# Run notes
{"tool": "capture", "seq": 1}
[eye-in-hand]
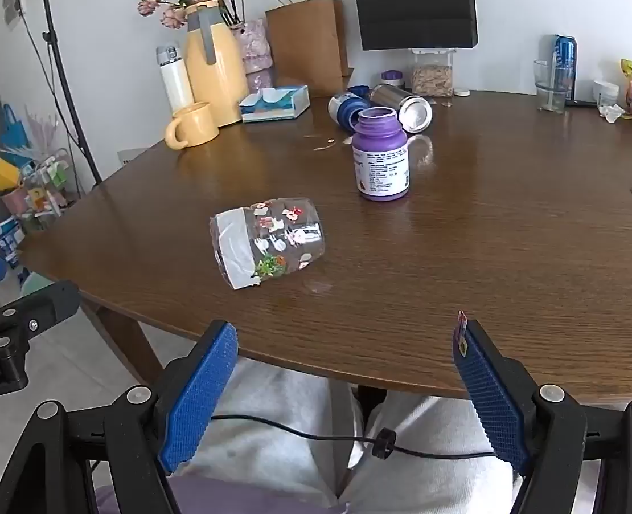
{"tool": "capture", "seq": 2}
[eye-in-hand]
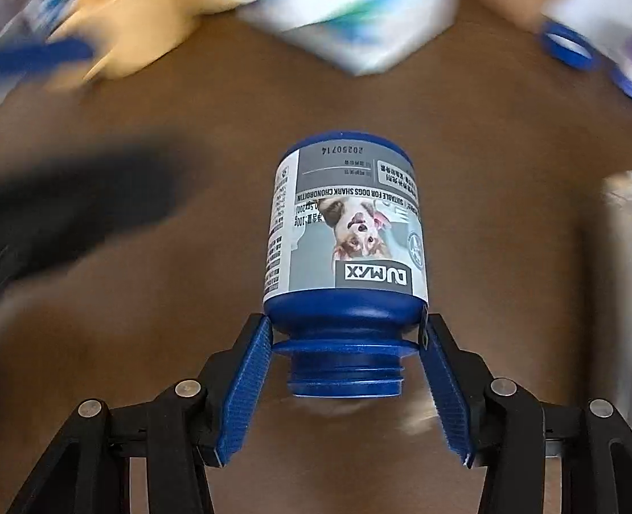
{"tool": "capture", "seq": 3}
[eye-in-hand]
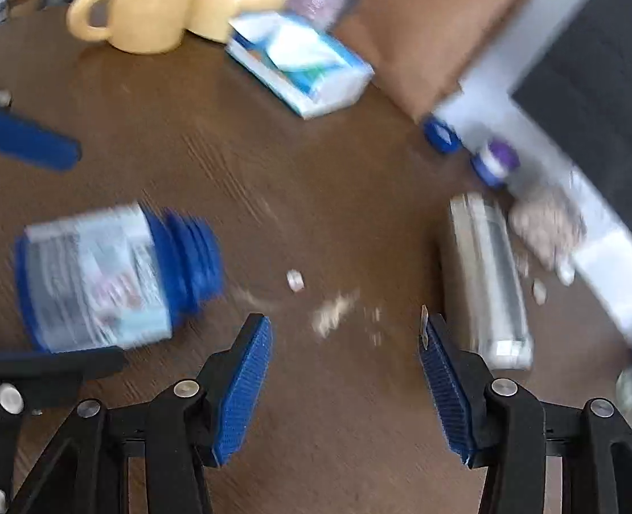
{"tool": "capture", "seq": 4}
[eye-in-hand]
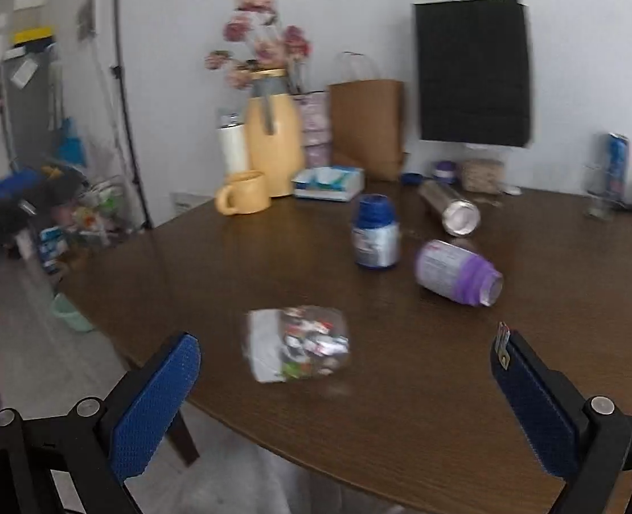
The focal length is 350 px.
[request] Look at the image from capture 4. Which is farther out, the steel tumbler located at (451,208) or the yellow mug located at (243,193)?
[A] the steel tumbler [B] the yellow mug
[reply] B
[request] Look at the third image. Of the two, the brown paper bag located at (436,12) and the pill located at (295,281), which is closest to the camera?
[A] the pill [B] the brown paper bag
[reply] A
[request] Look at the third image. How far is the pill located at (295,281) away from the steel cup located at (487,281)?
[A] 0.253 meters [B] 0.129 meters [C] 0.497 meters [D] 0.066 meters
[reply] B
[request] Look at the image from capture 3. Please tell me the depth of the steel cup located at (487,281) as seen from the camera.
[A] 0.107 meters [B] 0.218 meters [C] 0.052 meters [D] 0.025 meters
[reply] B
